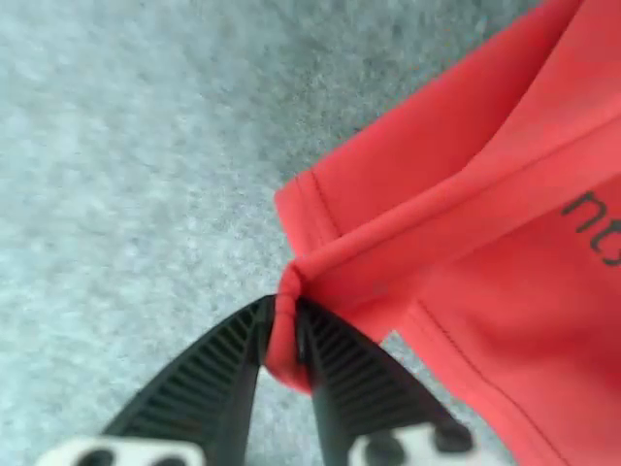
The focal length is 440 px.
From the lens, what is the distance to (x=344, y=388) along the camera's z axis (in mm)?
93

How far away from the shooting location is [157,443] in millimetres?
78

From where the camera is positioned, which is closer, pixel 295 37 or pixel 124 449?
pixel 124 449

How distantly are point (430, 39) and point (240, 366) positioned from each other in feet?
0.400

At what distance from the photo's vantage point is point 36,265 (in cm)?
18.9

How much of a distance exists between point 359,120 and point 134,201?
0.091 m

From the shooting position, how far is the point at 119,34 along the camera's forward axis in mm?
154

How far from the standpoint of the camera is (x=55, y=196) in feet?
0.580

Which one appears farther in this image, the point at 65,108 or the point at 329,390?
the point at 65,108

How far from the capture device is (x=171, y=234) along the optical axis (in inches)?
6.86

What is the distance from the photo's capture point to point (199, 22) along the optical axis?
0.150 metres

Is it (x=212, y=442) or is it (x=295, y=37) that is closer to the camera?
(x=212, y=442)

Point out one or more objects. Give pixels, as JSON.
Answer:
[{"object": "red shirt", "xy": [466, 223]}]

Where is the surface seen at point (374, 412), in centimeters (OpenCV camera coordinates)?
(1.4, 3.5, 8.6)

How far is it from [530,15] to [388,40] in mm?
45

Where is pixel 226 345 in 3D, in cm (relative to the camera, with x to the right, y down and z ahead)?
(-1.8, 2.8, 10.8)

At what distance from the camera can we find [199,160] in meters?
0.165

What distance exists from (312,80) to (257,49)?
0.022 m
